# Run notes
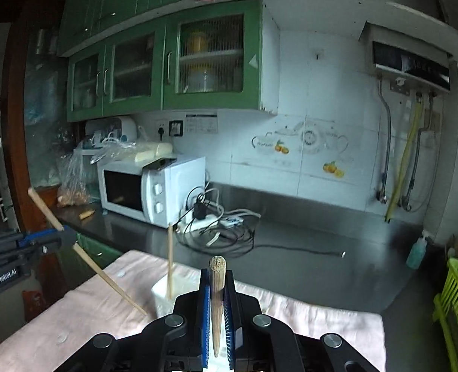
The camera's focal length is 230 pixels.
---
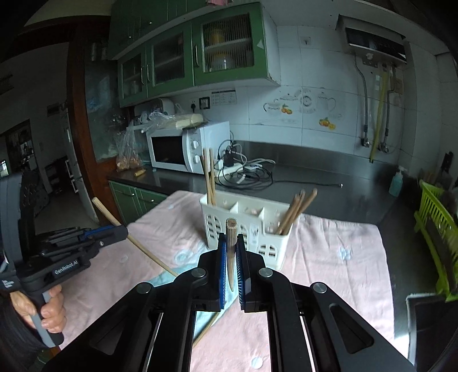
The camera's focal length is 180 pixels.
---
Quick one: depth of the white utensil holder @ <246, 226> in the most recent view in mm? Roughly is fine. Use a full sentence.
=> The camera depth at the white utensil holder @ <246, 226> in the most recent view is 328mm.
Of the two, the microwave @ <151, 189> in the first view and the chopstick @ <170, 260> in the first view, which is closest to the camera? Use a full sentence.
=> Looking at the microwave @ <151, 189> in the first view and the chopstick @ <170, 260> in the first view, the camera sits closer to the chopstick.
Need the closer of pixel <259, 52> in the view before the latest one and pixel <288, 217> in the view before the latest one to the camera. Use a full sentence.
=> Of pixel <259, 52> in the view before the latest one and pixel <288, 217> in the view before the latest one, nearest the camera position is pixel <259, 52> in the view before the latest one.
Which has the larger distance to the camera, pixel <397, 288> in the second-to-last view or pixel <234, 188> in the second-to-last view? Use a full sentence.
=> When pixel <397, 288> in the second-to-last view and pixel <234, 188> in the second-to-last view are compared by camera distance, the farther is pixel <234, 188> in the second-to-last view.
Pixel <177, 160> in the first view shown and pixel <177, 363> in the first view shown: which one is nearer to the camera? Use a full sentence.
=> Checking pixel <177, 160> in the first view shown against pixel <177, 363> in the first view shown, the one with less depth is pixel <177, 363> in the first view shown.
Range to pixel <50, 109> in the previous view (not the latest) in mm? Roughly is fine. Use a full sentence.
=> Looking through the camera, pixel <50, 109> in the previous view (not the latest) is about 1015mm away.
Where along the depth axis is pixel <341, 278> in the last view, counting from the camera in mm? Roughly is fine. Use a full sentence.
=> Pixel <341, 278> in the last view appears at a camera distance of 307mm.
